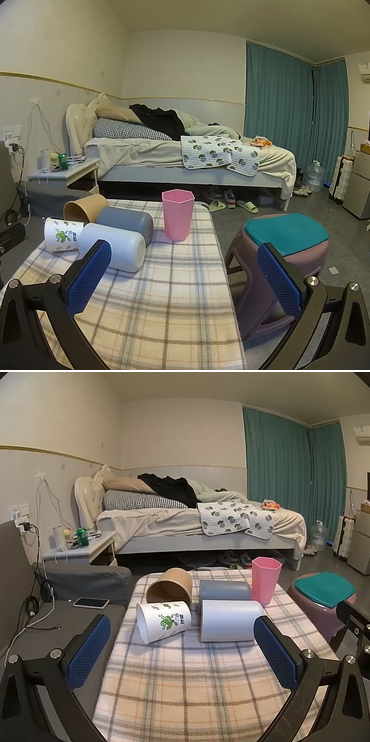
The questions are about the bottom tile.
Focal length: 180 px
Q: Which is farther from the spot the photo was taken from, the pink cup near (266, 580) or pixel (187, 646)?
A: It's the pink cup near (266, 580).
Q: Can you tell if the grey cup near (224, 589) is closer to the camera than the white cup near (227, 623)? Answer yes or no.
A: No
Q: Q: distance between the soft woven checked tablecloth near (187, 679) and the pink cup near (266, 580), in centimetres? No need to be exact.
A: 25 centimetres or so.
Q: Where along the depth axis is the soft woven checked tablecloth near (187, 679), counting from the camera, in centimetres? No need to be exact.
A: 20 centimetres.
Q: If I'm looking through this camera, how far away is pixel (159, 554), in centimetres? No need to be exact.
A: Roughly 181 centimetres from the viewpoint.
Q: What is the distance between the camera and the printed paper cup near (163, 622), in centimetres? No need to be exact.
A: Depth: 26 centimetres.
